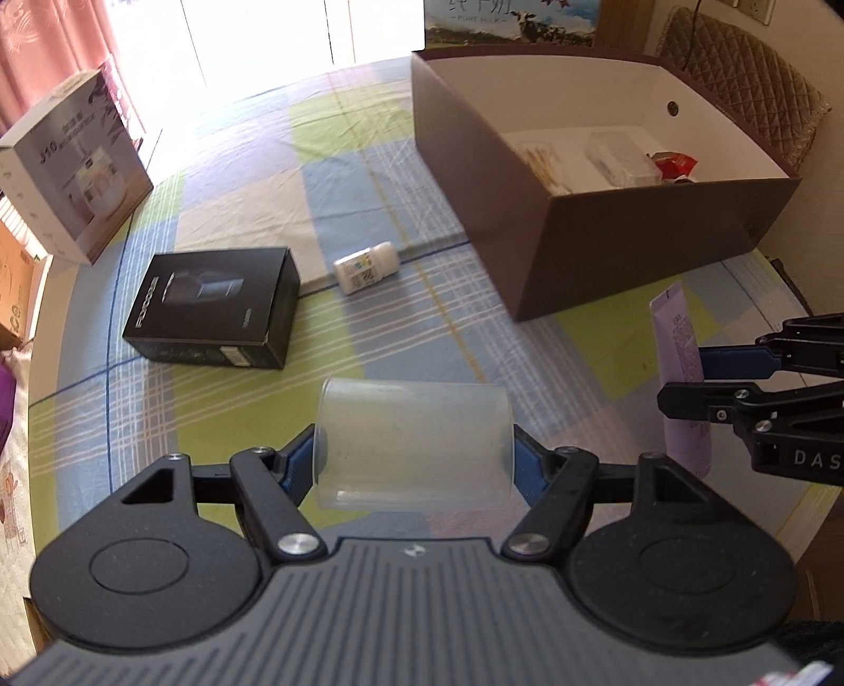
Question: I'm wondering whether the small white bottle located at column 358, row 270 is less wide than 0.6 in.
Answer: no

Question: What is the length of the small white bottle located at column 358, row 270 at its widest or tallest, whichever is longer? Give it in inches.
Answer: 1.9 in end to end.

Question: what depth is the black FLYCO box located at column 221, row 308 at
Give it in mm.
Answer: 242 mm.

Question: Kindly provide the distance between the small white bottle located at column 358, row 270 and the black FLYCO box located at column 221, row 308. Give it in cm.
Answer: Straight line: 10.3 cm.

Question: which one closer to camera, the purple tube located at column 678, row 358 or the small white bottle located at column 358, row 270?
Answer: Looks like the purple tube.

